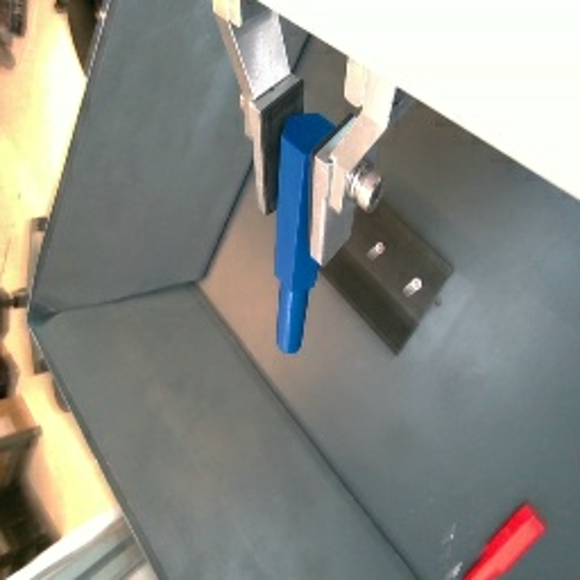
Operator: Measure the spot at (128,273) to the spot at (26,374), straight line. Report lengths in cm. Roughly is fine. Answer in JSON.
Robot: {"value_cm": 173}
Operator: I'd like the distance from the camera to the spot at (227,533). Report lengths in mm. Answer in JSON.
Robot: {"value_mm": 405}
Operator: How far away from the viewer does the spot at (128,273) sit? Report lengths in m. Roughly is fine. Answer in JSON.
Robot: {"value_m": 0.51}
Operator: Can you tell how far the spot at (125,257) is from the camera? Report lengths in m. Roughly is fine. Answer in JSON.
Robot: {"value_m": 0.50}
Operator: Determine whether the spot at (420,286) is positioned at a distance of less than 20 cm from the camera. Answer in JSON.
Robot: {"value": false}
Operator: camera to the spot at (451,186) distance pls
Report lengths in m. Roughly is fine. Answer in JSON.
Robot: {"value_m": 0.37}
